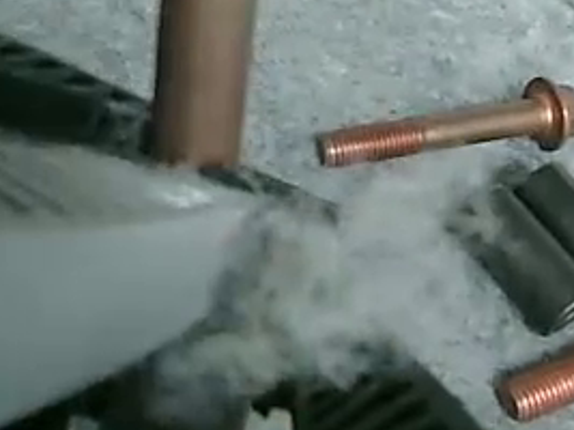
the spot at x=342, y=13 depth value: 11.1 inches
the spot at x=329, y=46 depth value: 10.7 inches
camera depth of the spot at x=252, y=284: 4.2 inches
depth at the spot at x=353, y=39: 10.9 inches
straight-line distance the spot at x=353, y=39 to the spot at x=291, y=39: 0.7 inches
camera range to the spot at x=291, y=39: 10.6 inches
